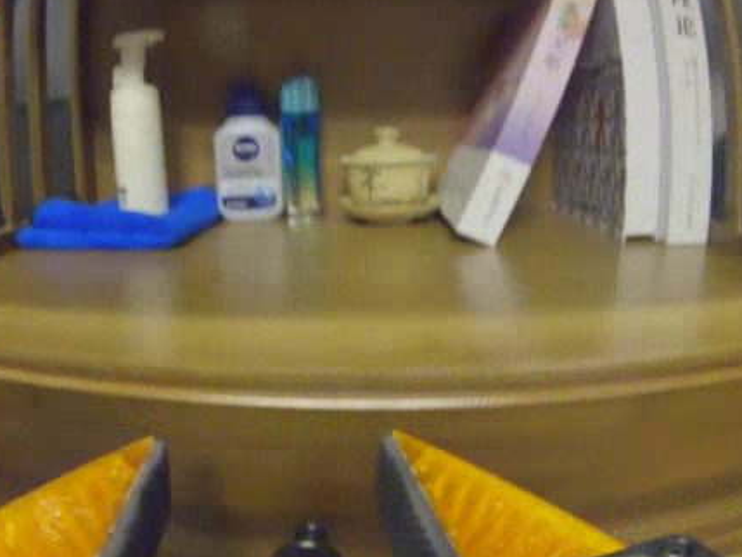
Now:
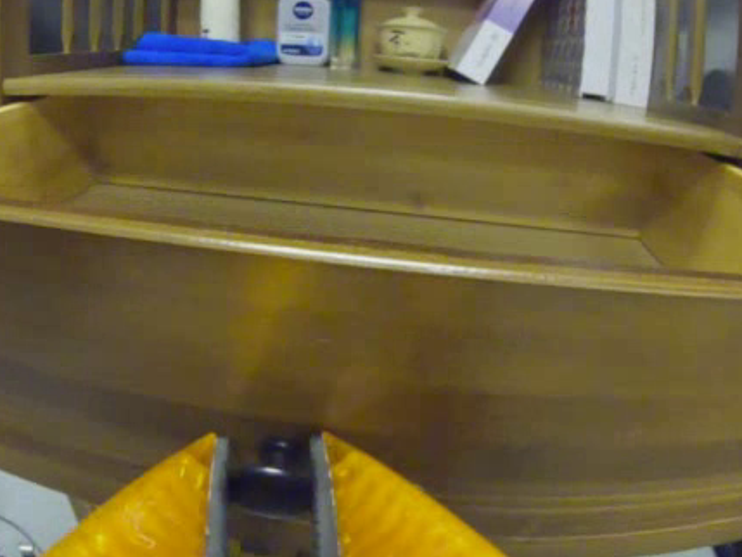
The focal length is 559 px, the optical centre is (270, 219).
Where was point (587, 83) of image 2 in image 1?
[631, 221]
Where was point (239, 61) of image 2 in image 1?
[166, 240]
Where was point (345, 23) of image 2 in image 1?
[301, 158]
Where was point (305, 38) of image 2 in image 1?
[252, 187]
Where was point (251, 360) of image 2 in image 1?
moved
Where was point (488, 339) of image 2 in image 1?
moved
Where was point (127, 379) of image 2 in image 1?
out of view
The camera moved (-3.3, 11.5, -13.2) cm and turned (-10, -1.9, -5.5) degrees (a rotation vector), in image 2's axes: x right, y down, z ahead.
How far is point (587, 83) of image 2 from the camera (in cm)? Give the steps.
Match in image 1: (631, 221)
Lens distortion: too large to triangulate
Estimated depth ≈ 44.7 cm
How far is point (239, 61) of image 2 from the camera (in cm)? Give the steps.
Match in image 1: (166, 240)
Lens distortion: too large to triangulate
Estimated depth ≈ 52.8 cm
